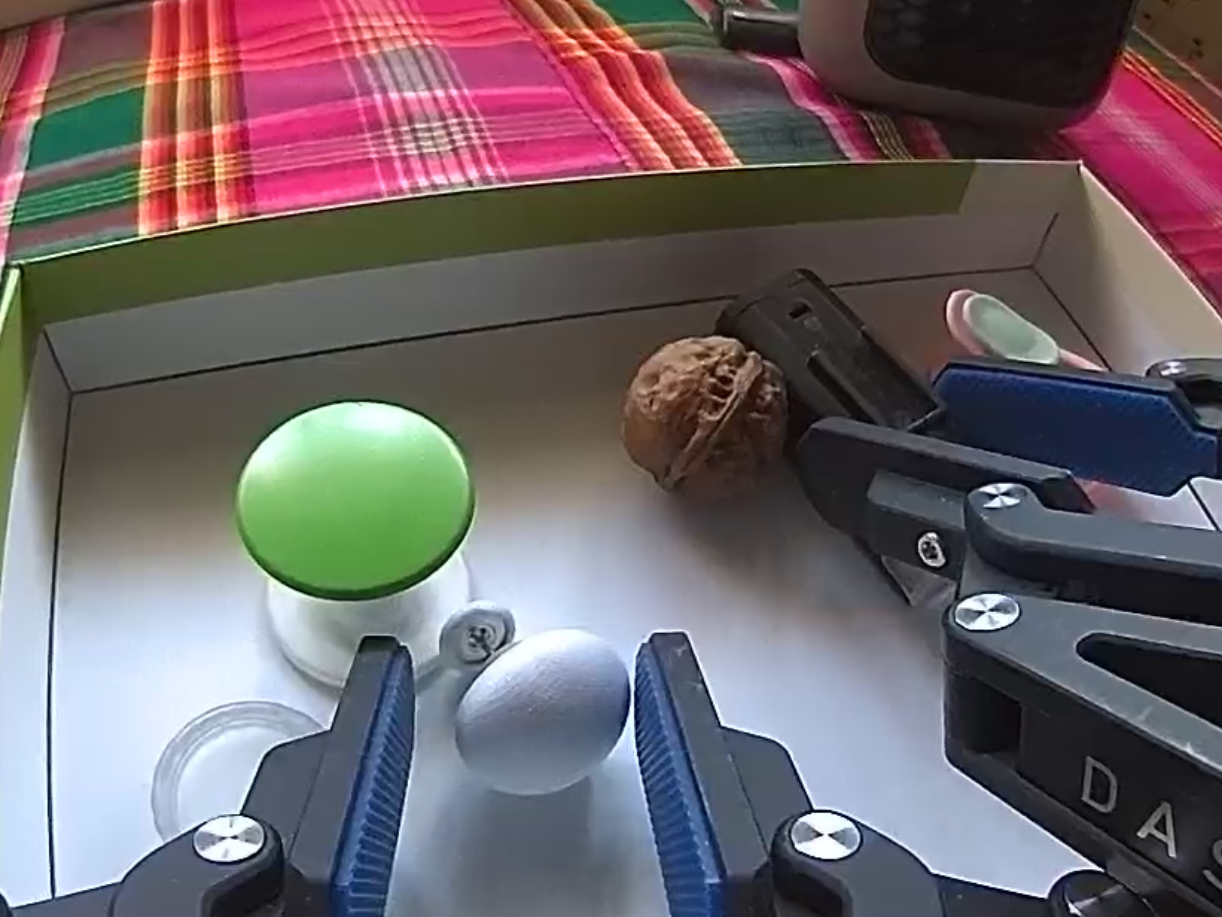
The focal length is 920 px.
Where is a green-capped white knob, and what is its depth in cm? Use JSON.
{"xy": [353, 500], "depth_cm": 12.3}
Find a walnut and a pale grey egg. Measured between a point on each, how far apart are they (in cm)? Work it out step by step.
Walnut: at (703, 416), depth ≈ 14.8 cm
Pale grey egg: at (544, 709), depth ≈ 11.3 cm
Offset across the image ≈ 4.6 cm
Depth offset = 14.8 - 11.3 = 3.5 cm
Total distance = √(offset across the image² + depth offset²) = √(4.6² + 3.5²) = 5.8 cm
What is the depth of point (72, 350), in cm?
16.4
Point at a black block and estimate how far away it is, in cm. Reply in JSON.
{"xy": [819, 349], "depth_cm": 16.2}
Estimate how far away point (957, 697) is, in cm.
8.1
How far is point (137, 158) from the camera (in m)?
0.228
